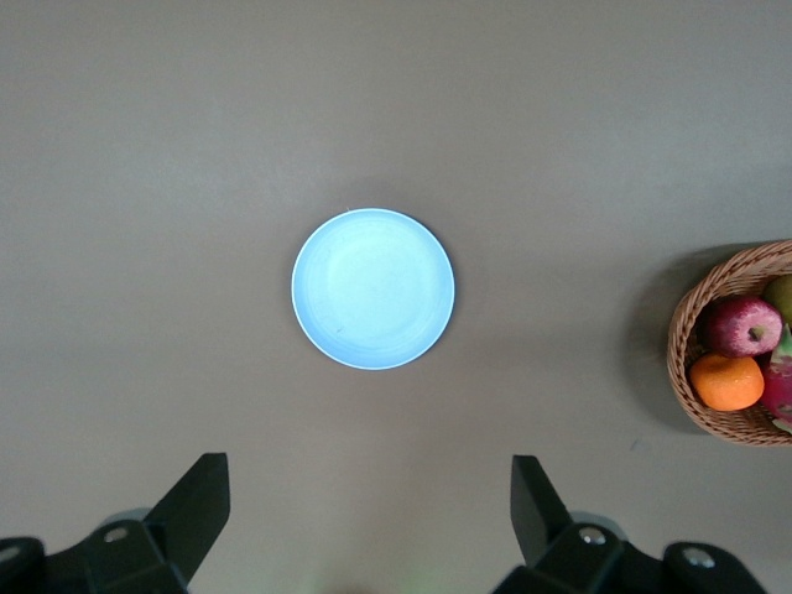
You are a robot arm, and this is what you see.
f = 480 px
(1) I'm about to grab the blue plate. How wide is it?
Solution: ~198 millimeters
